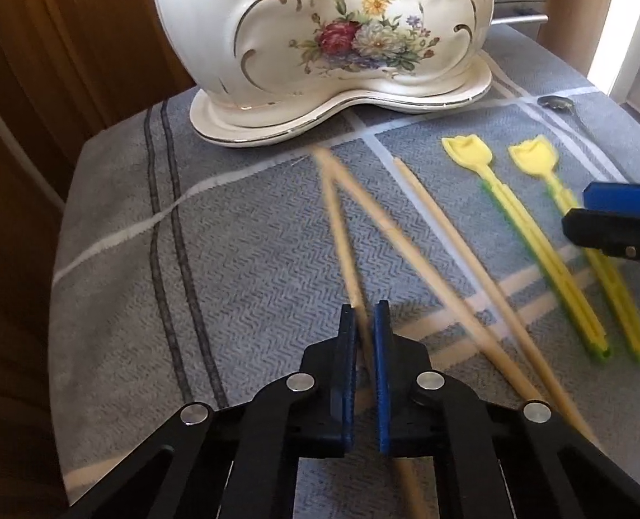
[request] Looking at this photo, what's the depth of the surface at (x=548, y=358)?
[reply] 11.1 cm
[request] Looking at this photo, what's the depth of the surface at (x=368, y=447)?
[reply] 10.8 cm
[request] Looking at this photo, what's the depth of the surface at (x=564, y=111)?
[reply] 17.9 cm
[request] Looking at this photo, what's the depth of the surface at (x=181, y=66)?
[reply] 38.2 cm
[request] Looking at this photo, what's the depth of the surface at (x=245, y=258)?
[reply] 15.4 cm
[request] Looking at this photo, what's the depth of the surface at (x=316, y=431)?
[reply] 7.1 cm
